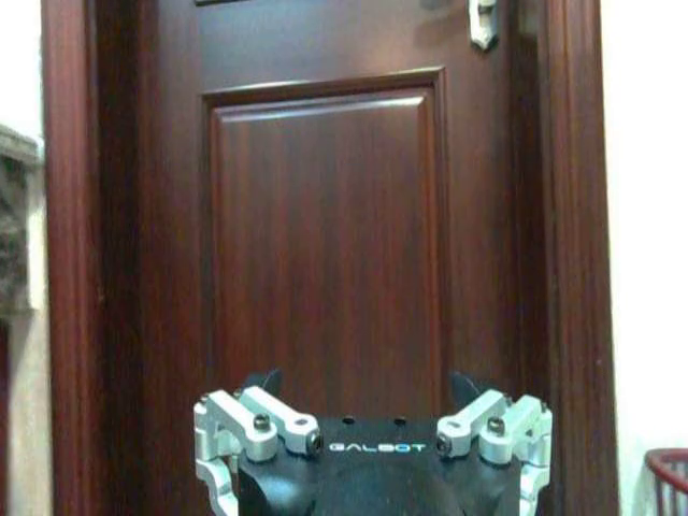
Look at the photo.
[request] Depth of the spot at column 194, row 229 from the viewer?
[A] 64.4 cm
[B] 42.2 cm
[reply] A
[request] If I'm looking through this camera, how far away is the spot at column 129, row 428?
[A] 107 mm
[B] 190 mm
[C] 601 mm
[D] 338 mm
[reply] C
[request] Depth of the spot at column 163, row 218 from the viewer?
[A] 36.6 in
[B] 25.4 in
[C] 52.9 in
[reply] B
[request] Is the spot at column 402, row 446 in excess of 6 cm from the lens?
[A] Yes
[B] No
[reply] A
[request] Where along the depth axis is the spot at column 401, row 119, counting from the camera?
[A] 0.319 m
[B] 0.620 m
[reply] B
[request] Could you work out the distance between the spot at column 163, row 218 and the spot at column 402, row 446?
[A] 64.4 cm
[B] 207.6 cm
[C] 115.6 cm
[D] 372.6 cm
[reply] A
